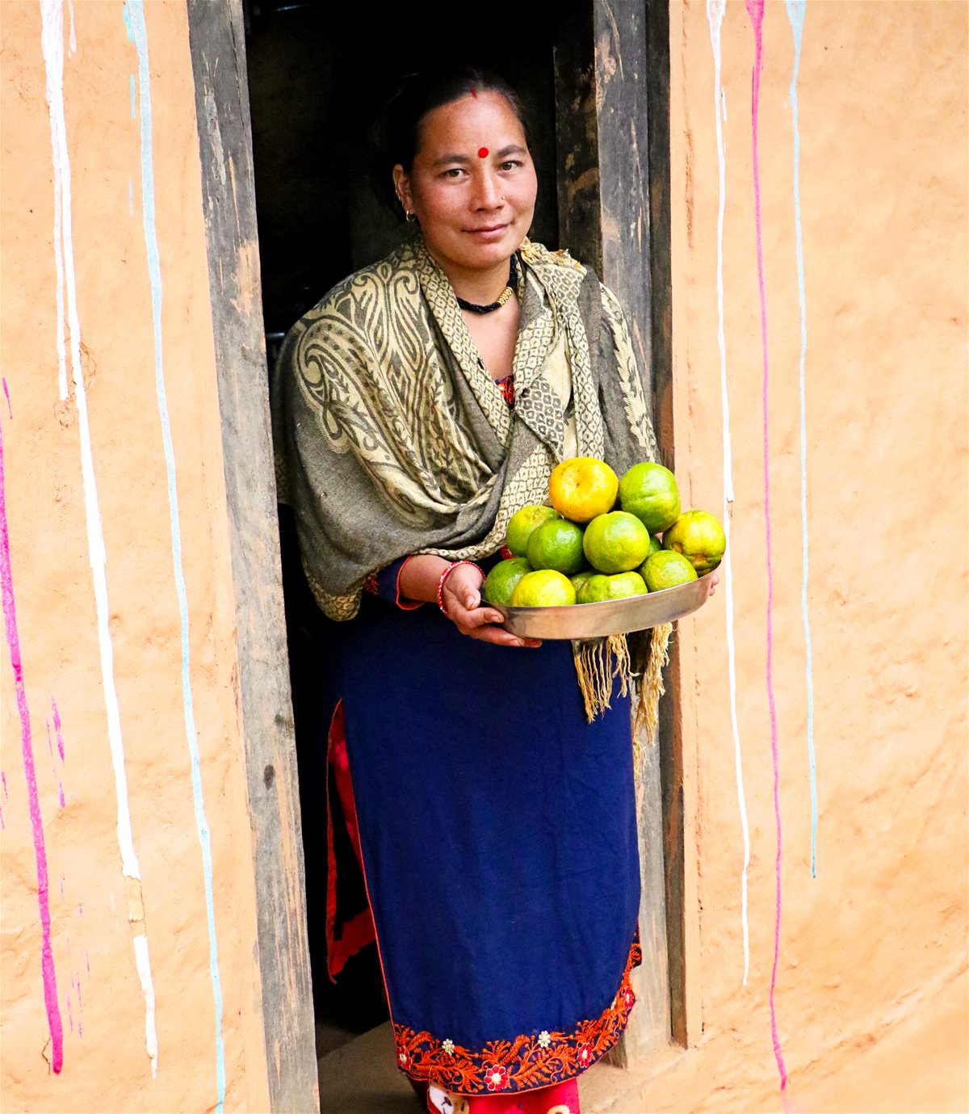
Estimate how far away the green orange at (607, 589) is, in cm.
217.8
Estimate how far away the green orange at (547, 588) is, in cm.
214.6
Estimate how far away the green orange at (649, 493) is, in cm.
231.1
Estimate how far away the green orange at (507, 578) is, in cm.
226.8
